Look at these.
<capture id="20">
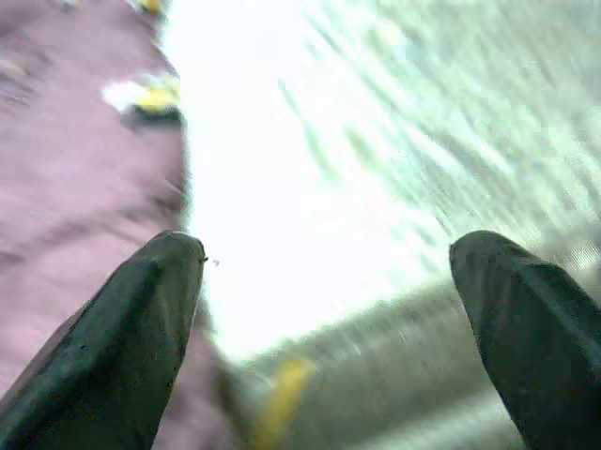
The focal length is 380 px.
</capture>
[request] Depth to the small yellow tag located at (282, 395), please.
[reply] 16.3 cm
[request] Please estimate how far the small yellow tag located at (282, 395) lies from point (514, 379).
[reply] 10.9 cm
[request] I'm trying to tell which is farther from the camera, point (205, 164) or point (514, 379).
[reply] Point (205, 164)
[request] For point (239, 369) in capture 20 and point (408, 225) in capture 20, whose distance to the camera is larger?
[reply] Point (408, 225) in capture 20
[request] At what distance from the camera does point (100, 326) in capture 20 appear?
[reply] 6.1 cm
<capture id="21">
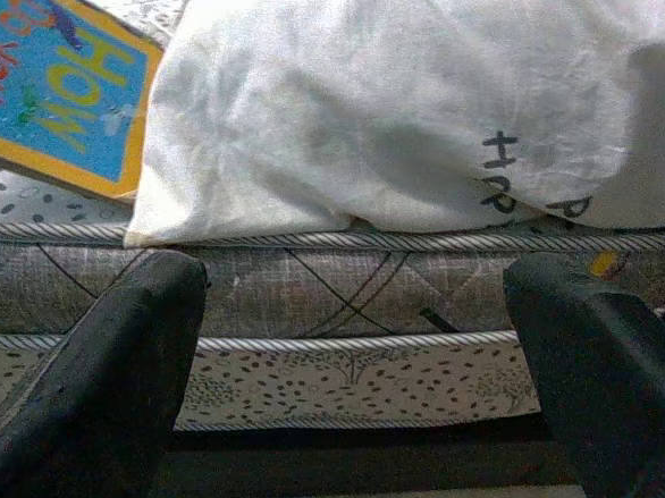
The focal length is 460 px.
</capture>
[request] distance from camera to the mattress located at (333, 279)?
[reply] 27.0 cm
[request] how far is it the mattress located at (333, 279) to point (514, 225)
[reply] 11.2 cm
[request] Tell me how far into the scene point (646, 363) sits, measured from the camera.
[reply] 6.3 cm
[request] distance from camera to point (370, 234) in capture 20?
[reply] 19.9 cm
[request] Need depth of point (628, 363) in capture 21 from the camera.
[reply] 6.5 cm
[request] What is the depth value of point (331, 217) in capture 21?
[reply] 25.2 cm
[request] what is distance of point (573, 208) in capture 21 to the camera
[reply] 24.5 cm
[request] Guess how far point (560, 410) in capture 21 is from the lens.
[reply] 8.4 cm
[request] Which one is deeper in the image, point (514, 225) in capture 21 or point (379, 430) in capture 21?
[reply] Point (379, 430) in capture 21
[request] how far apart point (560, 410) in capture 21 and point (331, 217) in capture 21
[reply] 17.8 cm
